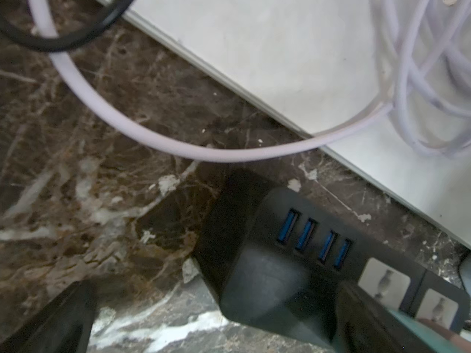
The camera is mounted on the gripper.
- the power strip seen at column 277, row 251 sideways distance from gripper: right: 0.9in
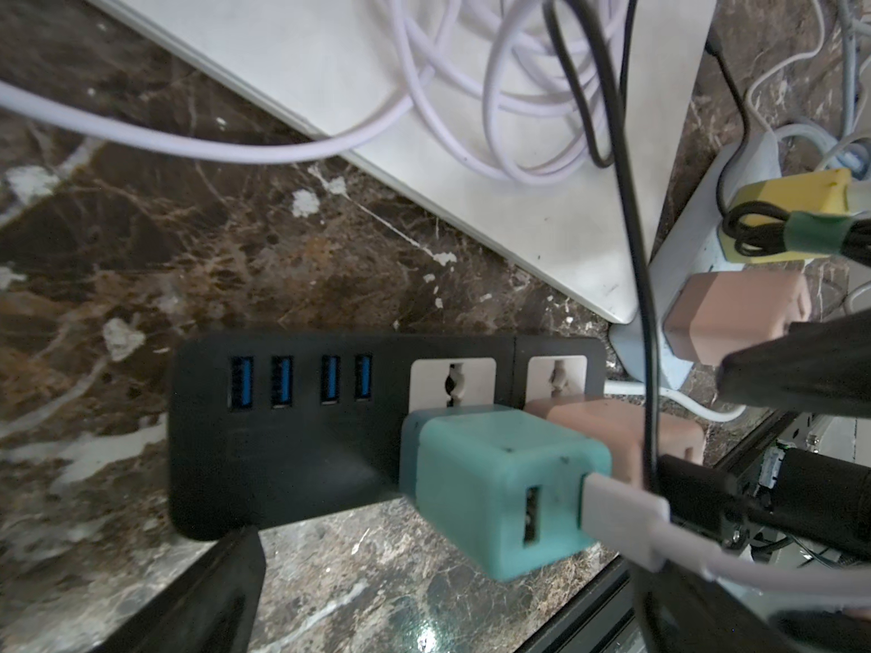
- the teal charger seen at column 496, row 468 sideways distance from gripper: right: 0.5in
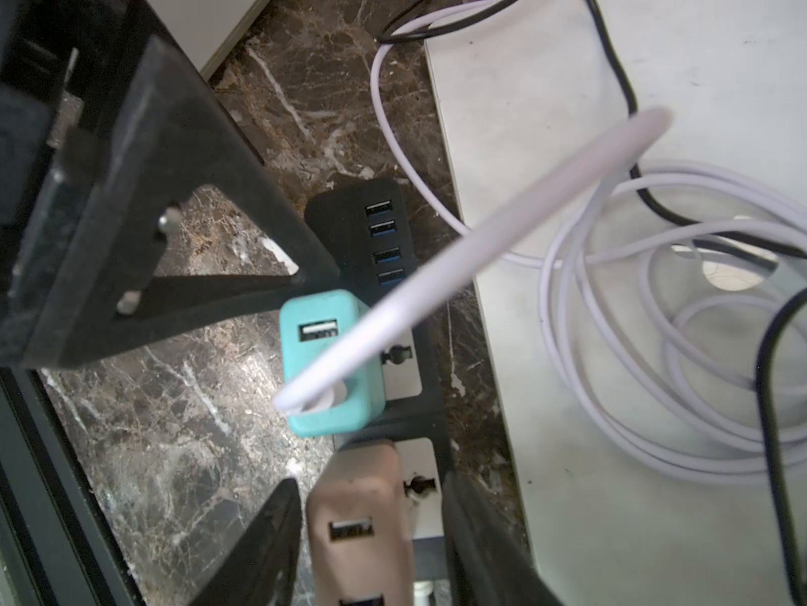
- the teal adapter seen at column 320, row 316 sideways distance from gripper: left: 0.7in
